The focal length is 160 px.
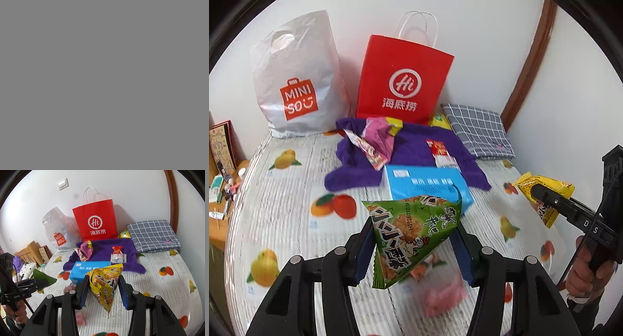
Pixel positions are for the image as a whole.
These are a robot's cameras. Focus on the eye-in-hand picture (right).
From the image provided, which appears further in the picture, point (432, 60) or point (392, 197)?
point (432, 60)

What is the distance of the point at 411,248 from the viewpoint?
88mm

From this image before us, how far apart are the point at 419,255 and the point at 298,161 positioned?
1.083 ft

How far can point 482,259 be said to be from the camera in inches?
2.61

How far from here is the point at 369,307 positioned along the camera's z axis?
0.509 ft

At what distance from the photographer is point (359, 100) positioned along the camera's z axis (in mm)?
360

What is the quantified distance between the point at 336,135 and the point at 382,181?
0.211m

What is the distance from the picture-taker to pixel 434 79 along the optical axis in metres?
0.367

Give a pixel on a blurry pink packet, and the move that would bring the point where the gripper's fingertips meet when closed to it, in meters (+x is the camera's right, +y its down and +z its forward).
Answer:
(439, 292), offset (0.040, 0.135, 0.064)

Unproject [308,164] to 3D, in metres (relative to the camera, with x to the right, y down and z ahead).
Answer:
(-0.224, -0.031, 0.284)

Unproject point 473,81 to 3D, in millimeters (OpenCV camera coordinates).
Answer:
(247, -401, 523)

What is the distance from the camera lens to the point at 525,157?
0.627 metres

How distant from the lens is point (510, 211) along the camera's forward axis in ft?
1.213

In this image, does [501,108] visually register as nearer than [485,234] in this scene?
No

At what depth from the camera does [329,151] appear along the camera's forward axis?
328mm

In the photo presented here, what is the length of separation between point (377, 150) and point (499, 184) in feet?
1.203

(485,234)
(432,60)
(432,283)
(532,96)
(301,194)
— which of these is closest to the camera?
(432,283)

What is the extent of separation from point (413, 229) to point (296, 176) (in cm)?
28.8
